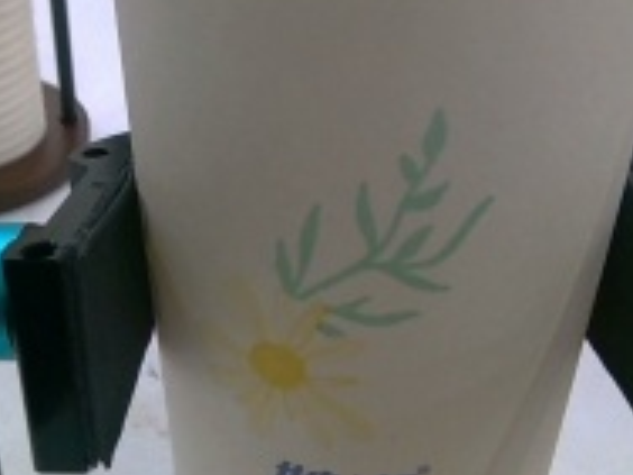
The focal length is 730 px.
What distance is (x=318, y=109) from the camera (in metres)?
0.058

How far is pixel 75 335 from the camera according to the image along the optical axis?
6.6 cm

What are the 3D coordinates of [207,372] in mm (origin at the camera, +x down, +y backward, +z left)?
(14, -79, 12)

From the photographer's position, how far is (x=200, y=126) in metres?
0.064

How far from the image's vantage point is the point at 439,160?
59 millimetres

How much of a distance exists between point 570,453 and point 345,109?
0.191 metres

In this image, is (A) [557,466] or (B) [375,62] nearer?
(B) [375,62]

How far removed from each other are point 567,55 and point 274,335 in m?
0.036

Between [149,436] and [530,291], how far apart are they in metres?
0.159

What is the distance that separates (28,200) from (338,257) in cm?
24.3

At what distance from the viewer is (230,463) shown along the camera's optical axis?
0.272 ft

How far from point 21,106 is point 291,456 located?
0.241m

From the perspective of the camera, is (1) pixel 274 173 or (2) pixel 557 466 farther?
(2) pixel 557 466

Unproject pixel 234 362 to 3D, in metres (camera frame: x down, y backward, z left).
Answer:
(0.012, -0.074, 0.008)

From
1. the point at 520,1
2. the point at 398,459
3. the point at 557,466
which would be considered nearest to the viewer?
the point at 520,1

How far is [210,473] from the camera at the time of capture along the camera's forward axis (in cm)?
8.7

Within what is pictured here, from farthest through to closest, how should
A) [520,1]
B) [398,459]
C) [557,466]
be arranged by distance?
[557,466]
[398,459]
[520,1]

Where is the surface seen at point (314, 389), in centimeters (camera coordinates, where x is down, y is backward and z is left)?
(1.4, -7.1, 0.0)

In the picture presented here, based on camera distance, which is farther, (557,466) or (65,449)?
(557,466)

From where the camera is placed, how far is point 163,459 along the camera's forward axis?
0.199 metres

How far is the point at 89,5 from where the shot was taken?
452 mm

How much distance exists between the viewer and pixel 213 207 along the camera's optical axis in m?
0.067
